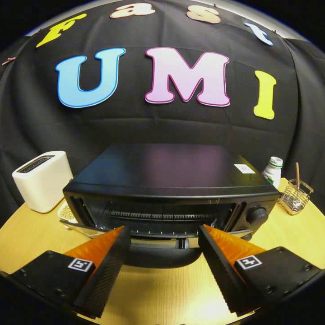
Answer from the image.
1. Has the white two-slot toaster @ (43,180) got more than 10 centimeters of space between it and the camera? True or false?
true
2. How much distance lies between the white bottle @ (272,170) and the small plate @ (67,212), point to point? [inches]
The distance is about 22.2 inches.
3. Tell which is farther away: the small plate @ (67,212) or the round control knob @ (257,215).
The small plate is more distant.
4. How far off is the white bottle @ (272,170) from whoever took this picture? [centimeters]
I'd estimate 30.4 centimeters.
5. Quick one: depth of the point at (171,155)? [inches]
Somewhere near 11.7 inches.
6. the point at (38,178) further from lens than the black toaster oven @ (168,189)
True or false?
true
